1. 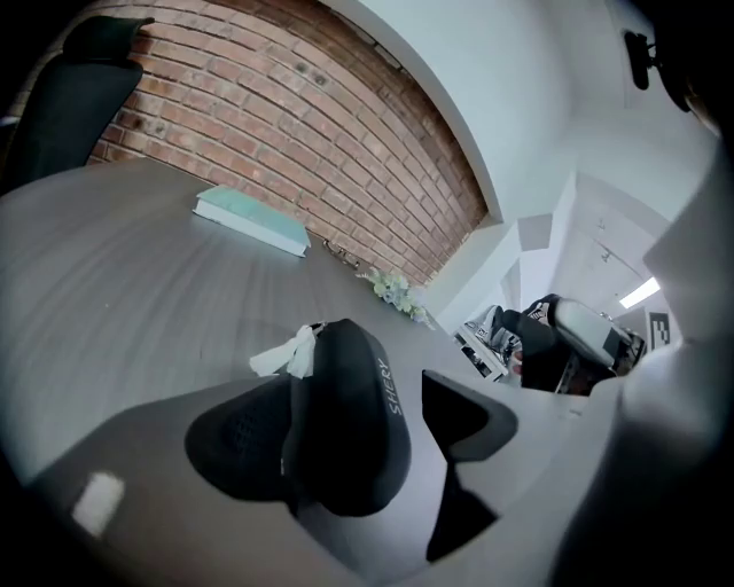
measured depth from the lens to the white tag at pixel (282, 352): 13.9 cm
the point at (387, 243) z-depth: 77.1 cm
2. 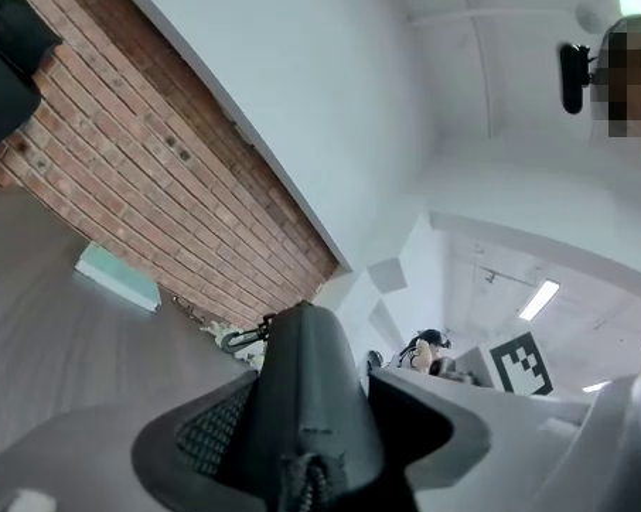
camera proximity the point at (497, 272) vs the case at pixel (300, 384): The case at pixel (300, 384)
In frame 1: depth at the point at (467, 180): 71.5 cm
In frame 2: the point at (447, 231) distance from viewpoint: 158.5 cm
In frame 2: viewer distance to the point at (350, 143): 104.6 cm
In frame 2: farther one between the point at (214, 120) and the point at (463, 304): The point at (463, 304)
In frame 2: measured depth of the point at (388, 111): 120.2 cm
